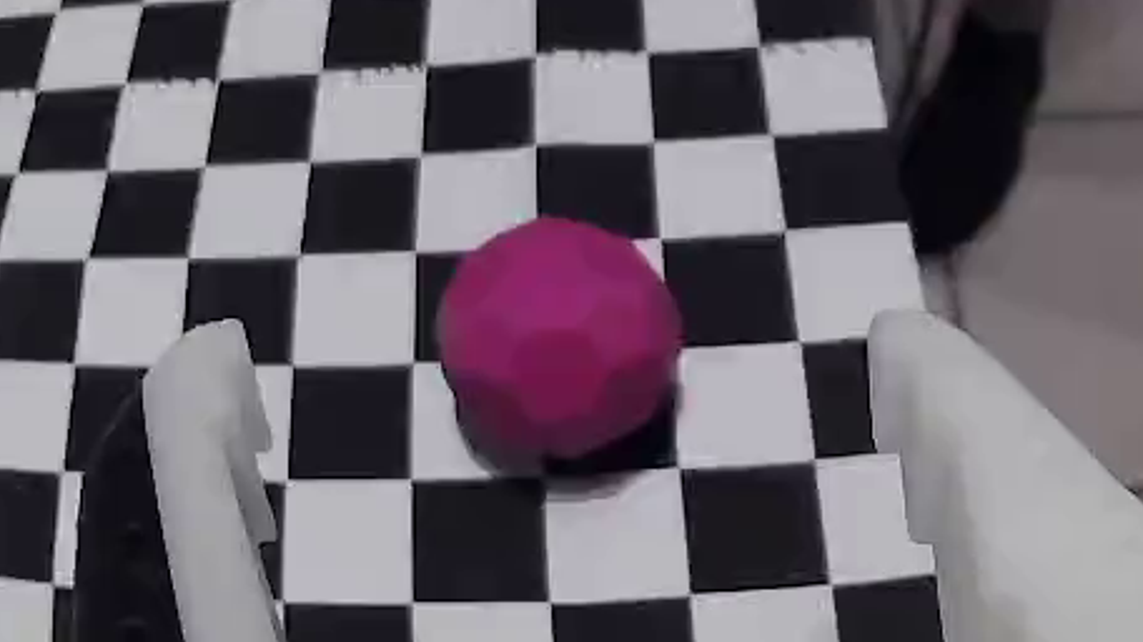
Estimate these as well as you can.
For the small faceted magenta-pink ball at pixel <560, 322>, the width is 0.032m.
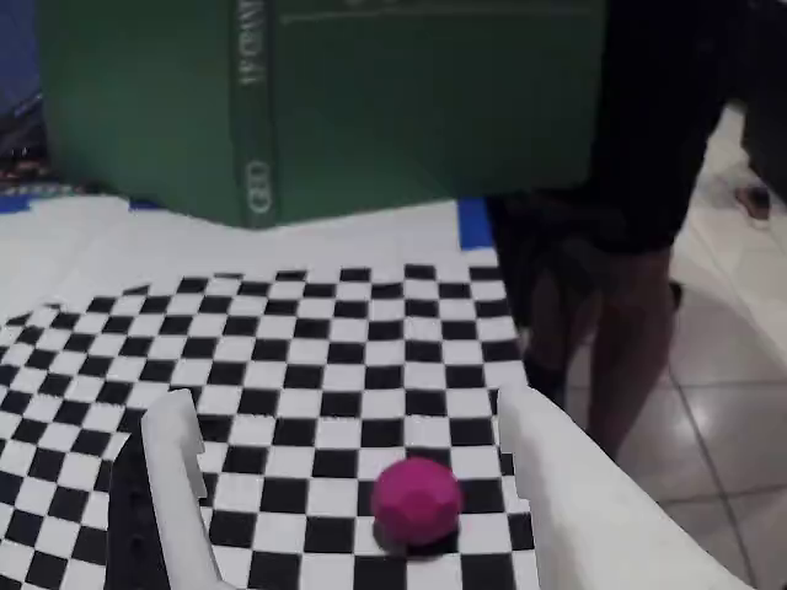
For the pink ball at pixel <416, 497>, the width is 0.032m.
